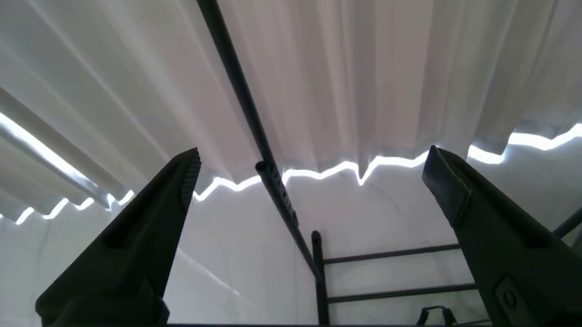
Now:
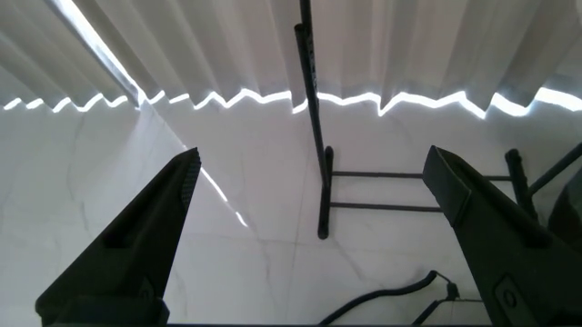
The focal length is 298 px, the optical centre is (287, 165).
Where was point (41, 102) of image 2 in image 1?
[2, 217]
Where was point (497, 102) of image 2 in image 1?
[473, 153]
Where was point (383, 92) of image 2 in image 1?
[359, 160]
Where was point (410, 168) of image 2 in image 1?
[403, 243]
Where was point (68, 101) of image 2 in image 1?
[31, 211]
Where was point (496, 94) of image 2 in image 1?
[471, 147]
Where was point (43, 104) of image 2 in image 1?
[3, 219]
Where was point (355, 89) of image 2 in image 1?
[330, 161]
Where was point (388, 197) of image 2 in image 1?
[386, 278]
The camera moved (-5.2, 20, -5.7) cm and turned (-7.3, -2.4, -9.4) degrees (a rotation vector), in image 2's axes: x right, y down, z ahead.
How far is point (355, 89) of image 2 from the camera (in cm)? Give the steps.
In image 1: (330, 161)
Lens distortion: small
With the camera's turn undone = (330, 161) rotated by (7.3, 2.4, 9.4) degrees = (346, 131)
Shift in y = 131 - 89 = 42 px
Pixels from centre = 131 - 165 = -34 px
Depth = (focal length * move down - pixels from centre * move ahead) / shift = (298 * 20 - (-34) * (-5.7)) / 42 = (5960 - 193.8) / 42 = 5766.2 / 42 = 137.3 cm
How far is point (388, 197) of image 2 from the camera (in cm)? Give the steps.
In image 1: (386, 278)
Lens distortion: small
With the camera's turn undone = (386, 278) rotated by (7.3, 2.4, 9.4) degrees = (379, 253)
Shift in y = 253 - 197 = 56 px
Pixels from centre = 253 - 165 = 88 px
Depth = (focal length * move down - pixels from centre * move ahead) / shift = (298 * 20 - 88 * (-5.7)) / 56 = (5960 - (-501.6)) / 56 = 6461.6 / 56 = 115.4 cm
